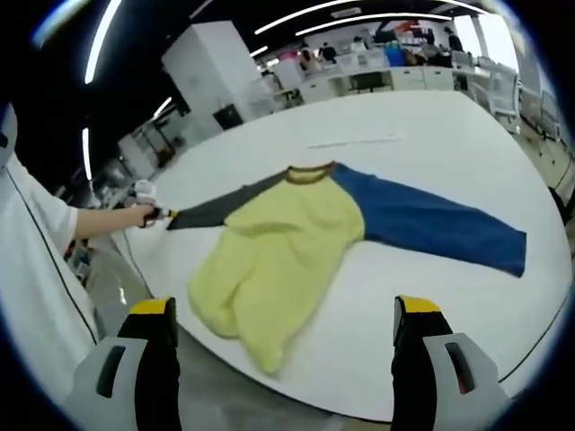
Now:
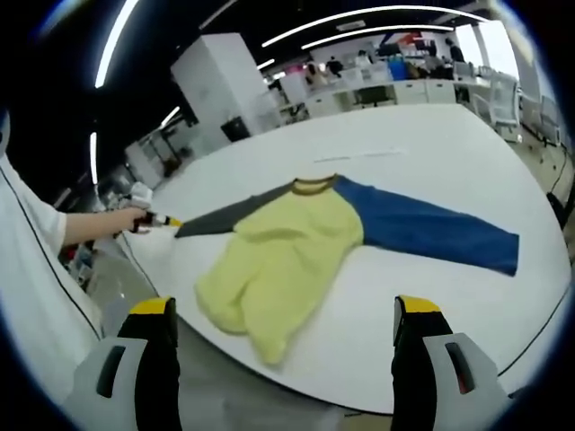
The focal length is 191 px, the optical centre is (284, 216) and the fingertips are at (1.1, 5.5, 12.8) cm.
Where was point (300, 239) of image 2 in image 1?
[296, 233]
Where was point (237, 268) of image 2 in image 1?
[229, 264]
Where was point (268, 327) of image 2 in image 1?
[262, 331]
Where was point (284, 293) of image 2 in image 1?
[279, 293]
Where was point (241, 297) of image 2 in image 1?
[233, 298]
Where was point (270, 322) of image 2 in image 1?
[265, 327]
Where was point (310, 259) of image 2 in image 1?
[307, 254]
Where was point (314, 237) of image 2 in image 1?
[310, 231]
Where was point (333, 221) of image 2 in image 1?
[331, 213]
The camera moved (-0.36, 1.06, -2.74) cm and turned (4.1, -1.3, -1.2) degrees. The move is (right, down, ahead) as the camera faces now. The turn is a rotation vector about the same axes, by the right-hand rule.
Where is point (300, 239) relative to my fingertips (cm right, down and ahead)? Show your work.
In image 1: (296, 233)
Lens distortion: small
With the camera's turn undone = (296, 233) rotated by (-4.1, 1.3, 1.2) degrees = (300, 247)
Shift in y = 247 - 239 = 8 px, too small to triangulate
Depth: about 35.8 cm
Right of the camera = (x - centre x) * depth / focal length = (300 - 284) * 35.8 / 191 = 3.0 cm
Down from the camera = (y - centre y) * depth / focal length = (239 - 216) * 35.8 / 191 = 4.3 cm
Offset = (right, down, depth) - fingertips = (3.0, 4.3, 35.8) - (1.1, 5.5, 12.8) = (1.9, -1.2, 23.0) cm
Between the fingers? no
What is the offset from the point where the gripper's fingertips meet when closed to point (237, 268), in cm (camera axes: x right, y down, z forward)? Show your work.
In image 1: (229, 264)
Lens distortion: small
With the camera's turn undone = (229, 264) rotated by (-4.1, 1.3, 1.2) degrees = (231, 277)
Shift in y = 277 - 268 = 9 px, too small to triangulate
Depth: about 37.0 cm
Right of the camera: about -9.4 cm
Down from the camera: about 10.4 cm
Offset = (right, down, depth) - fingertips = (-9.4, 10.4, 37.0) - (1.1, 5.5, 12.8) = (-10.5, 4.9, 24.2) cm
Between the fingers? no
